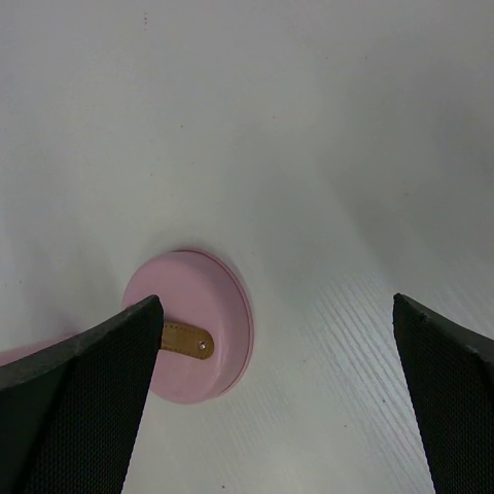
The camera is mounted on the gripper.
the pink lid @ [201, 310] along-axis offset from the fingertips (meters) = 0.056
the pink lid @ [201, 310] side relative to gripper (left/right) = left
